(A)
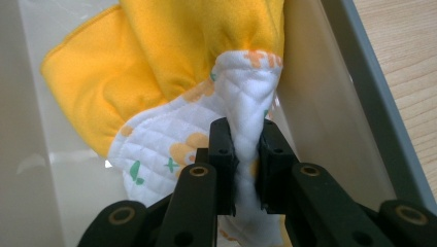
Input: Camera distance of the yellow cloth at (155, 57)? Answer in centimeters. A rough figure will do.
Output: Close to 12 centimeters.
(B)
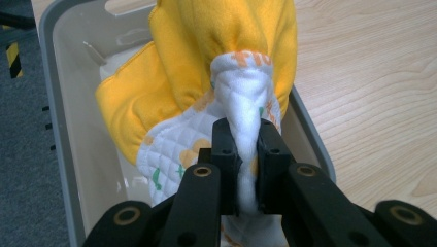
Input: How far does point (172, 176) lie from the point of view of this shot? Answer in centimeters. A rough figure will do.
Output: It's about 13 centimeters away.
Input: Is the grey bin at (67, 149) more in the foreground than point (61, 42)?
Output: yes
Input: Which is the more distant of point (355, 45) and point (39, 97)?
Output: Farther: point (39, 97)
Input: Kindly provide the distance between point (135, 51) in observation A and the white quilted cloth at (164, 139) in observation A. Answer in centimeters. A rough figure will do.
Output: Straight line: 6 centimeters.
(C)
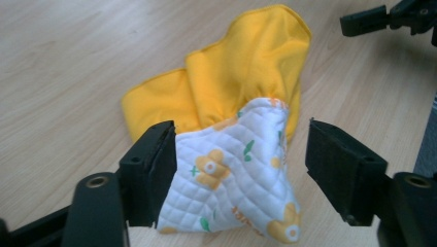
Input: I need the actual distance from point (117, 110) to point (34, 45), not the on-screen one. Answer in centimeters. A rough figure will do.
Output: Roughly 15 centimeters.
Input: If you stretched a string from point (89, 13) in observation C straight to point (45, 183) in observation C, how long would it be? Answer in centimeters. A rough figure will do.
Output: About 22 centimeters, straight-line.
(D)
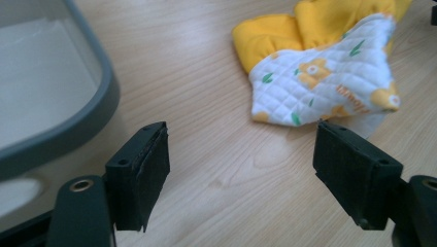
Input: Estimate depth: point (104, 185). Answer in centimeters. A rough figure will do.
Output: I'd say 7 centimeters.
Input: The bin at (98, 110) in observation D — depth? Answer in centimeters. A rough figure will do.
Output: I'd say 10 centimeters.
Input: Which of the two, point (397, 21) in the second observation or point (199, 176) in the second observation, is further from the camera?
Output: The farther one is point (397, 21) in the second observation.
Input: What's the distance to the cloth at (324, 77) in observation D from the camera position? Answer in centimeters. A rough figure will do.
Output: About 19 centimeters.
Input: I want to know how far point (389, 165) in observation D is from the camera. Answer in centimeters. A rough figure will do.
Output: It's about 7 centimeters away.
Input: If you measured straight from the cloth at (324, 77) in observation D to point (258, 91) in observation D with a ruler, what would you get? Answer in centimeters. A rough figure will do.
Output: 6 centimeters or so.
